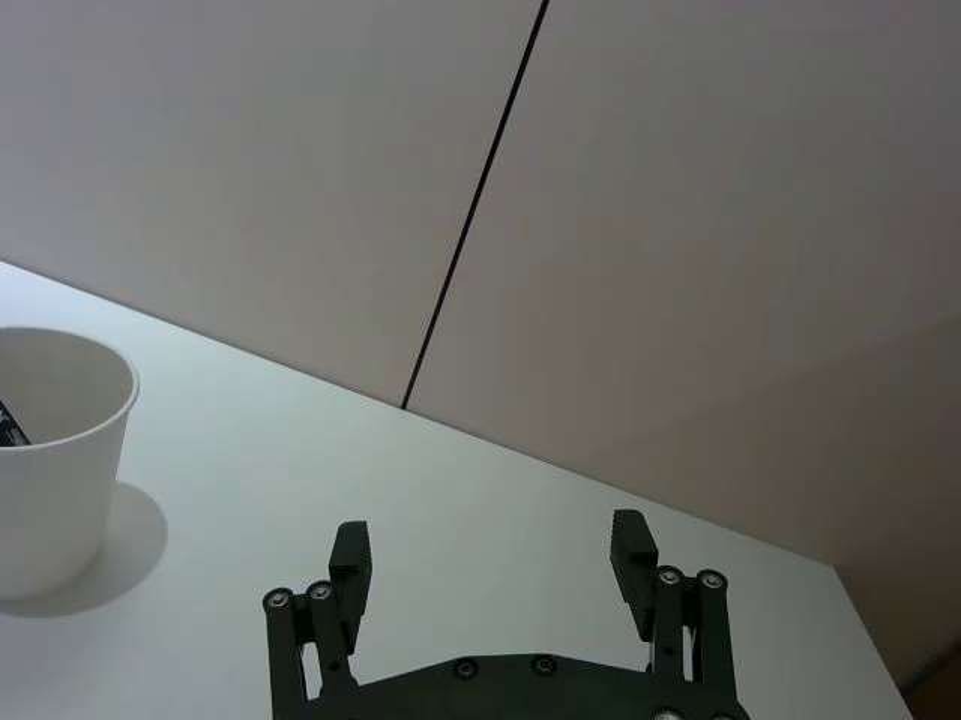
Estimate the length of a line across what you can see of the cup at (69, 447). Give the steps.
Physical size ≈ 12.8 cm
Endpoints: (69, 333), (69, 581)
Apparent size = 581 - 333 = 248 px
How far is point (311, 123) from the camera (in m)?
0.424
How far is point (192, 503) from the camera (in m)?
0.376
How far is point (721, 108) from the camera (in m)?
0.385
